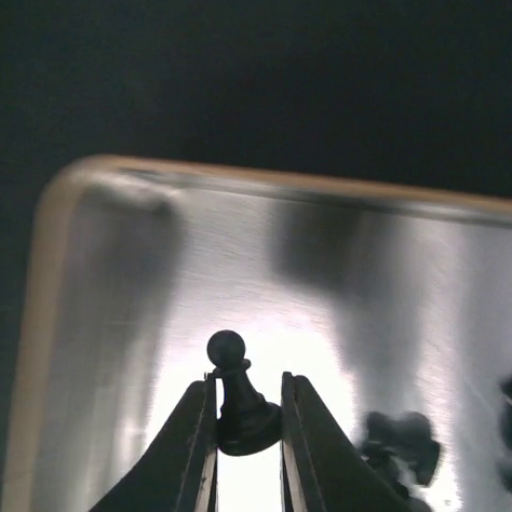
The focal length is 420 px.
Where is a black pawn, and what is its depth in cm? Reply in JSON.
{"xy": [251, 419], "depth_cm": 8.7}
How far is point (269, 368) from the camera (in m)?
0.161
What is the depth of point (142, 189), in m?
0.170
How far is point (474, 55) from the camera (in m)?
0.148
